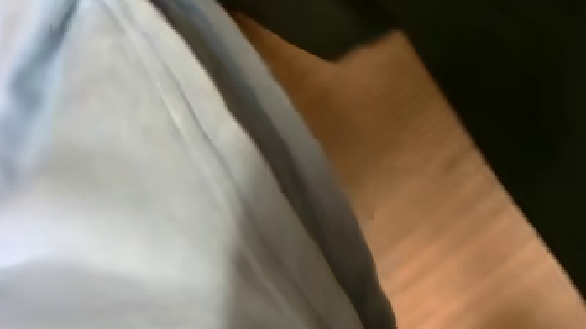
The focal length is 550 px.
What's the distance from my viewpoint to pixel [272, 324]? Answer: Estimated at 25.3 cm.
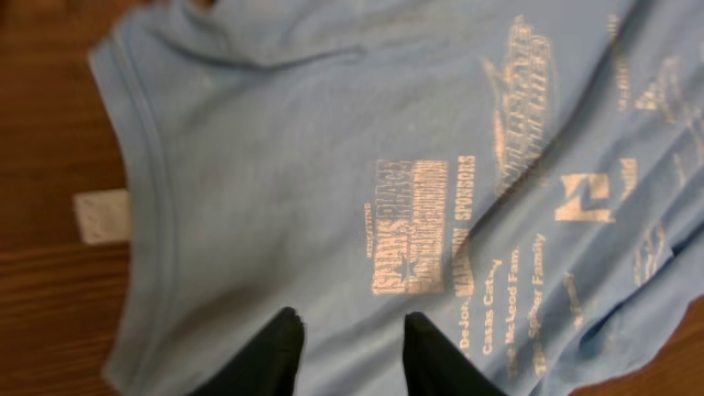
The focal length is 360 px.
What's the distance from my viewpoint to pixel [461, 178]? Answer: Estimated at 24.9 cm.
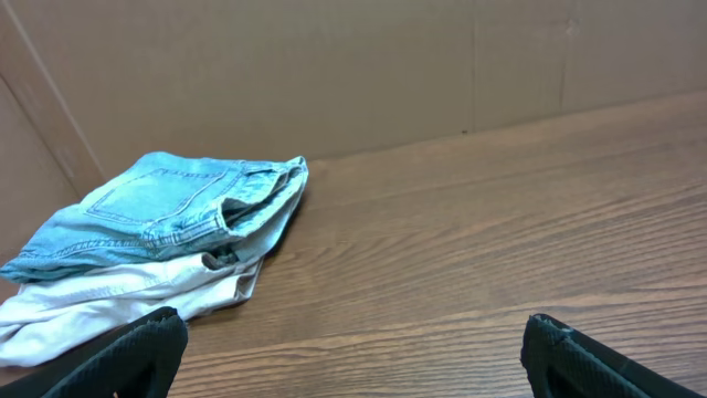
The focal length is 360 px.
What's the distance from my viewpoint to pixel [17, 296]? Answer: Estimated at 38.2 cm.
